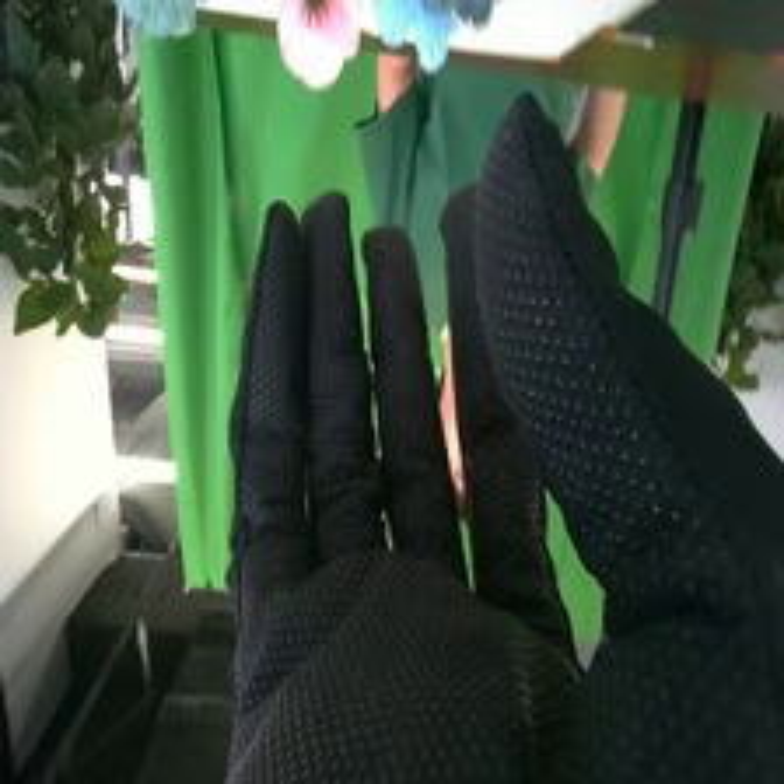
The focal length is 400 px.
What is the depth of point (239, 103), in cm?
122.6
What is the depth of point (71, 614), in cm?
306.5
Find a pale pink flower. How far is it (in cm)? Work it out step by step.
Location: (320, 40)
Endpoints: (281, 45), (358, 45)
Span in the image = 358 − 281 = 77 px
True span ≈ 4.4 cm
Distance = focal length × true span ÷ span in the image = 400 × 4.4 ÷ 77 = 22.9 cm
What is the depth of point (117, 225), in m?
2.626
